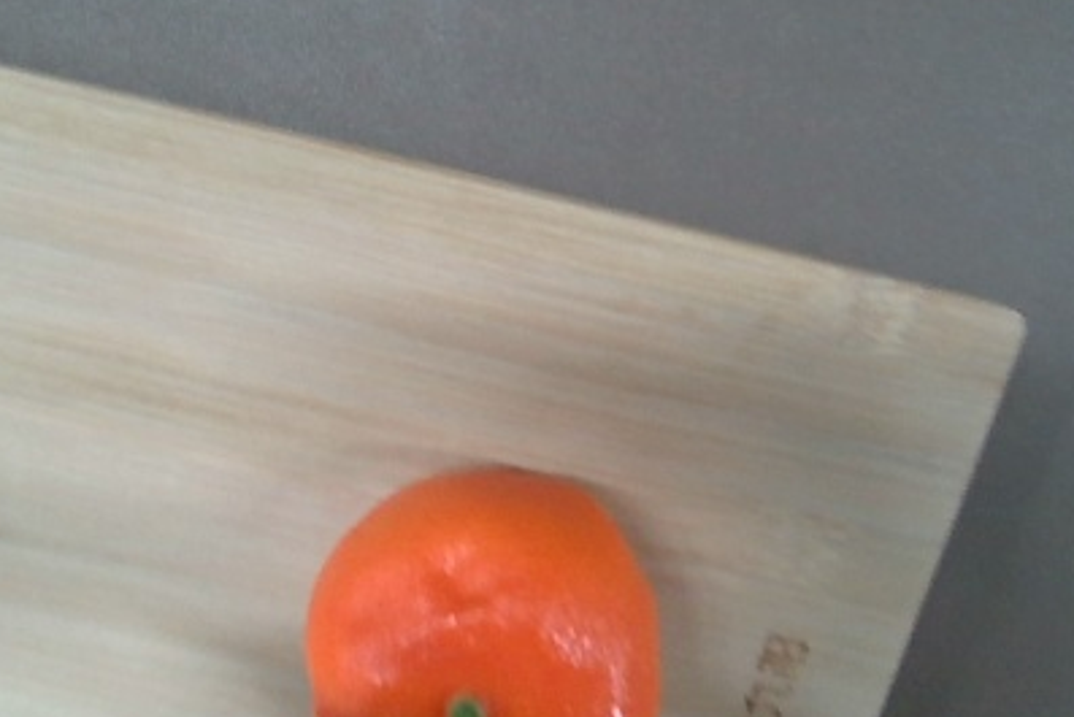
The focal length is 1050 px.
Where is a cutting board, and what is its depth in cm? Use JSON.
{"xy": [158, 336], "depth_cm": 23.9}
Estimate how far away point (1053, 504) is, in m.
0.25
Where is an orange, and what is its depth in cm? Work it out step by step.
Pixel: (482, 626)
Edge pixels: (307, 650), (658, 650)
Apparent span = 658 - 307 = 351 px
Actual span ≈ 6.9 cm
Distance from the camera = focal length * actual span / apparent span = 1050 * 6.9 / 351 = 20.6 cm
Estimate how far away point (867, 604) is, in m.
0.24
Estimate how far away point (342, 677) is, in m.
0.20
